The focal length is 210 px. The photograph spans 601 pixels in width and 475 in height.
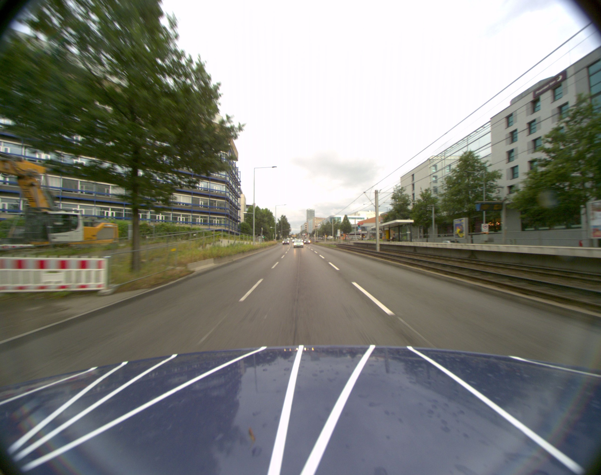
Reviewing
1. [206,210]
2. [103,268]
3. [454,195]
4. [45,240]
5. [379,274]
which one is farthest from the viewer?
[206,210]

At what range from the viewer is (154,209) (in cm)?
824

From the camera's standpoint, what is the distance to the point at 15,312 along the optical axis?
16.3ft

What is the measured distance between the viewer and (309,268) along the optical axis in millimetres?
11529

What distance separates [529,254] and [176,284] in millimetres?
17303

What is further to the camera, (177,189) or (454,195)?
(454,195)

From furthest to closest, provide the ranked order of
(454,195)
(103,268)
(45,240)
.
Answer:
(454,195)
(45,240)
(103,268)

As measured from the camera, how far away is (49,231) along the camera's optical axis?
1026 cm

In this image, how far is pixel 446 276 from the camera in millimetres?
9187

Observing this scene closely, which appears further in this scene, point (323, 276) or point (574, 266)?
point (574, 266)

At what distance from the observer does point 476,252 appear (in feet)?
51.5

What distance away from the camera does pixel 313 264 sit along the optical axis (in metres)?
13.4

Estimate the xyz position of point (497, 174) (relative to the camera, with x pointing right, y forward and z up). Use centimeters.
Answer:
(2826, 3048, 934)

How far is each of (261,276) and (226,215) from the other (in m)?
42.8

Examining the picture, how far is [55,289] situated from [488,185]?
1809 inches

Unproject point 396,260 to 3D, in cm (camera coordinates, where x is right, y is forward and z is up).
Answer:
(653, 1450, -144)

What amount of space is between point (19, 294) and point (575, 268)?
67.5ft

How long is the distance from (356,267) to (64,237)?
661 inches

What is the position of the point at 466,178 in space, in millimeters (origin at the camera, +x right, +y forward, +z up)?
(25661, 32894, 9474)

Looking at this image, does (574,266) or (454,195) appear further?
(454,195)

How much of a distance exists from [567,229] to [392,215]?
3240 cm

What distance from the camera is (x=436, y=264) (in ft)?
40.9

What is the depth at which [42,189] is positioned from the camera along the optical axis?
1214 centimetres
